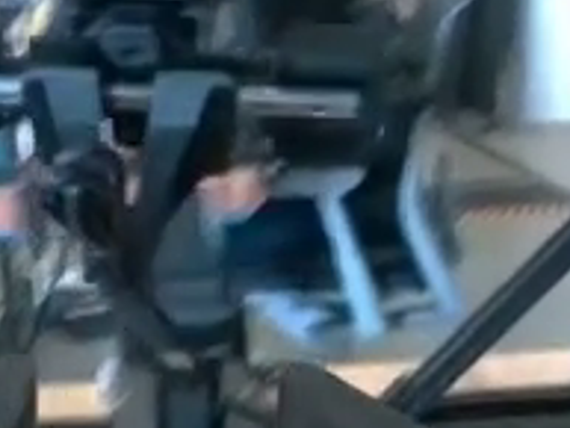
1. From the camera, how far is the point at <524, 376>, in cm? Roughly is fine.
roughly 89 centimeters
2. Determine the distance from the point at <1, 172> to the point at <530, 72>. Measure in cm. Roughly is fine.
roughly 419 centimeters
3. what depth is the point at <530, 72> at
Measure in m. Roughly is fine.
roughly 5.65 meters
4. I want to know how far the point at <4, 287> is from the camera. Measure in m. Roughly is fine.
roughly 2.66 meters
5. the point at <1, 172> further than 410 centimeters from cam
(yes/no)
no
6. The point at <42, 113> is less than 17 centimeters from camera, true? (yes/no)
no
